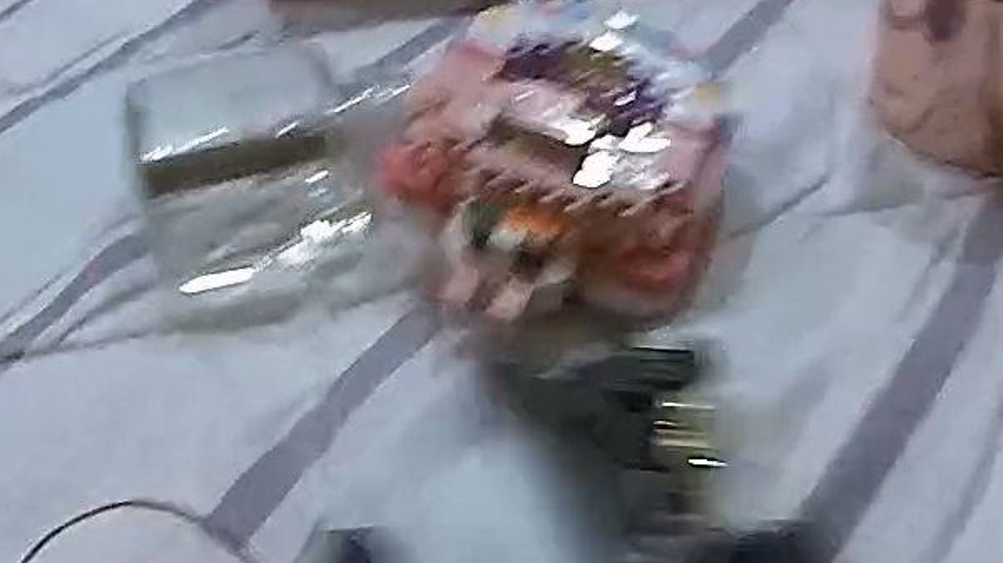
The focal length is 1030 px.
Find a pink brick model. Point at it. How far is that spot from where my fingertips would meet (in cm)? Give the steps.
Where the fingertips would meet: pixel (559, 558), depth ≈ 13.1 cm
Pink brick model: pixel (564, 144), depth ≈ 15.3 cm
Forward = object depth − fingertip depth = 15.3 − 13.1 = 2.2 cm
Right of the fingertips ≈ 0.1 cm
Down from the fingertips ≈ -5.6 cm
Total distance = √(forward² + right² + down²) = √(2.2² + 0.1² + (-5.6)²) = 6.0 cm
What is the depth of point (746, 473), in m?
0.131
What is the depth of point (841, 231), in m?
0.166
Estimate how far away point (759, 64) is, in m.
0.206
